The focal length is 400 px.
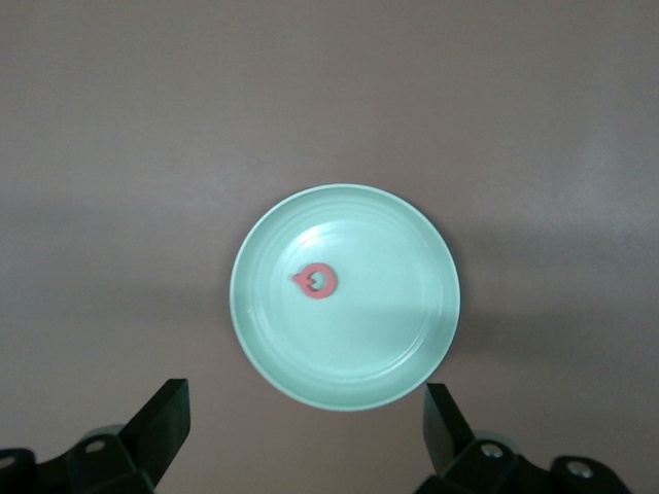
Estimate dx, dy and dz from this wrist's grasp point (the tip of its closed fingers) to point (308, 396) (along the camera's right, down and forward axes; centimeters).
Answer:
(-1.2, 6.9, 19.5)

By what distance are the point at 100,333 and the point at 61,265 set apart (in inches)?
3.11

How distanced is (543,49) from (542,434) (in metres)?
0.344

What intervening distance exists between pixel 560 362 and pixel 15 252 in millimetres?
536

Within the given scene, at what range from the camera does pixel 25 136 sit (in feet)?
1.272

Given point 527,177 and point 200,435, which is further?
point 200,435

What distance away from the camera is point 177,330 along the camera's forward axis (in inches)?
15.34

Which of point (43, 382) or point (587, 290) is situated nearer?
point (587, 290)

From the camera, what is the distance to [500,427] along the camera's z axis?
1.208 feet

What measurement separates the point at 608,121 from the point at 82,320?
1.714 ft

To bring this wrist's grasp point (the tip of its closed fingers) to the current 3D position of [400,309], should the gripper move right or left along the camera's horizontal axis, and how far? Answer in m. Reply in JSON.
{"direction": "right", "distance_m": 0.071}

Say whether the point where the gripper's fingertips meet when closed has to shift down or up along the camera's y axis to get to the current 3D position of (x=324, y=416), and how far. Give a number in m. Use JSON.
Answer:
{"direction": "down", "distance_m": 0.097}

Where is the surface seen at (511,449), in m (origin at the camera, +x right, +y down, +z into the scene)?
(0.048, 0.053, 0.106)

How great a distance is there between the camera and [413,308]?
0.359m

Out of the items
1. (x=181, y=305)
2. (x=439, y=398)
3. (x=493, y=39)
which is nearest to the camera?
(x=439, y=398)

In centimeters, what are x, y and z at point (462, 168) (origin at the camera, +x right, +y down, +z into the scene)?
(11.5, -7.4, 35.3)

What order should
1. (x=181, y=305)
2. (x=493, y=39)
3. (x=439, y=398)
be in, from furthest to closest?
(x=181, y=305) > (x=493, y=39) > (x=439, y=398)

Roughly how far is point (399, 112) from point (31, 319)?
16.38 inches

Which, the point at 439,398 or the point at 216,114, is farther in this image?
the point at 216,114

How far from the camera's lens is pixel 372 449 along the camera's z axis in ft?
1.252

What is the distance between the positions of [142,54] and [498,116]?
332 millimetres

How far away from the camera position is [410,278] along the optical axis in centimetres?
35.8

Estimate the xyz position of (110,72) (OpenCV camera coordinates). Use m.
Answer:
(-0.211, -0.170, 0.376)

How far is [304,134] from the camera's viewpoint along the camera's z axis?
14.31 inches

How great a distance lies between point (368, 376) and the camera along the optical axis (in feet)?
1.200

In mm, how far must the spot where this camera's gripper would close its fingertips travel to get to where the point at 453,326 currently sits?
206

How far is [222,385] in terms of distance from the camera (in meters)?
0.390
